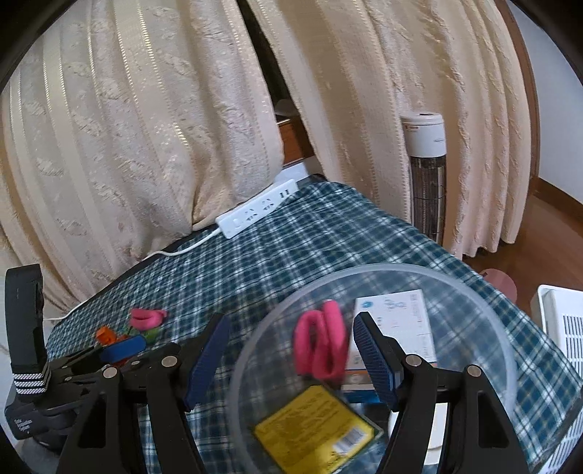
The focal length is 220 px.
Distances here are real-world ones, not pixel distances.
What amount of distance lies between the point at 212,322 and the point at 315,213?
31.8 centimetres

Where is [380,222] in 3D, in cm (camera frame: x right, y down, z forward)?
(12.8, -5.0, 31.2)

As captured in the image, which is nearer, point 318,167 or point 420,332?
point 420,332

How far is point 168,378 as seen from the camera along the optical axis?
0.06 m

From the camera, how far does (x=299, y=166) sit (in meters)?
0.54

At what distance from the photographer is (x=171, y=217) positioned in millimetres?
435

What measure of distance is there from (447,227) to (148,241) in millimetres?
1007

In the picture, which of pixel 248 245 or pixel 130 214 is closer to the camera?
pixel 248 245

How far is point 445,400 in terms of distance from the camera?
57 mm

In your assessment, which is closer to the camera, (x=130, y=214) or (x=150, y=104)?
(x=150, y=104)

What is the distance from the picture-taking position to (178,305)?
0.33 metres

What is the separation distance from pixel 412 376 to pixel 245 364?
0.15 meters

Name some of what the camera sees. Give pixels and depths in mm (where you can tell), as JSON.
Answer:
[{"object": "tower heater", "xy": [428, 175], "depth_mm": 458}, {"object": "bowl", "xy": [383, 268], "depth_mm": 206}, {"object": "box", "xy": [400, 313], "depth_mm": 164}, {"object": "white appliance", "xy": [561, 328]}]

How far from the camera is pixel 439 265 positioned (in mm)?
214

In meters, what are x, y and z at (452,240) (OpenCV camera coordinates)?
(0.634, -0.064, 0.733)

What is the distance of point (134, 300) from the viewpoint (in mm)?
390

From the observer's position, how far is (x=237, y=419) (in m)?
0.14

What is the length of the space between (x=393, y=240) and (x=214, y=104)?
14.03 inches
